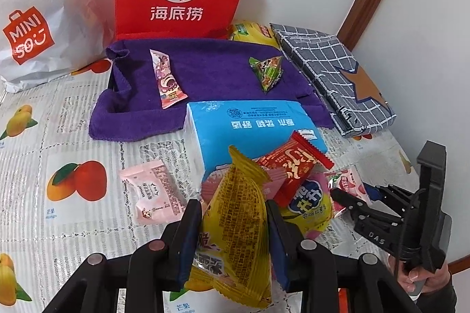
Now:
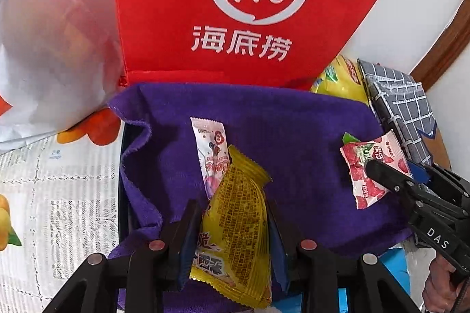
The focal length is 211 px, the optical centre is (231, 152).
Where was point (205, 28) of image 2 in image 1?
[157, 7]
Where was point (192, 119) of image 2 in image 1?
[150, 49]
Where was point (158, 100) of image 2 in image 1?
[133, 48]
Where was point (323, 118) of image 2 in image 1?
[237, 55]
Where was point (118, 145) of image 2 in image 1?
[109, 71]
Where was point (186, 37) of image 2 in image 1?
[147, 13]
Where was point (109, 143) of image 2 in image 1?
[104, 71]
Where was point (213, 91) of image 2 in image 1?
[163, 41]
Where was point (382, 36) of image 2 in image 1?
[292, 6]
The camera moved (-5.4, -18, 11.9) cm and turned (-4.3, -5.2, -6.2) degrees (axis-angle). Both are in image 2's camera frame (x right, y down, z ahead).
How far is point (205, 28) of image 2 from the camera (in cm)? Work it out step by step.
In image 1: (157, 7)
Lens distortion: too large to triangulate
Depth by eye ≈ 15.7 cm
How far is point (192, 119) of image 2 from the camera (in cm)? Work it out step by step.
In image 1: (150, 49)
Lens distortion: too large to triangulate
Depth by eye ≈ 18.3 cm
